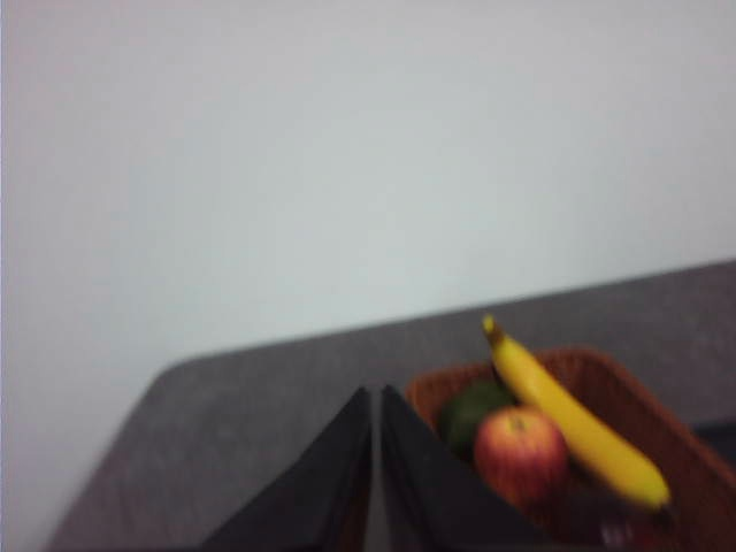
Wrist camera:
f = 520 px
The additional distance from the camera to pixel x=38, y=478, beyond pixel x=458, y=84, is 0.12 m.
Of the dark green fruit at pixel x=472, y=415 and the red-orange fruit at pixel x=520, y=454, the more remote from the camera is the dark green fruit.
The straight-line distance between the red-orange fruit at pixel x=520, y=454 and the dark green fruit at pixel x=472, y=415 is 0.07 m.
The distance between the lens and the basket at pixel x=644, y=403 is 0.42 m.
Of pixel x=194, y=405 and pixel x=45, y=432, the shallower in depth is pixel x=194, y=405.
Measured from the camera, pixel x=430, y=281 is 0.76 m away.
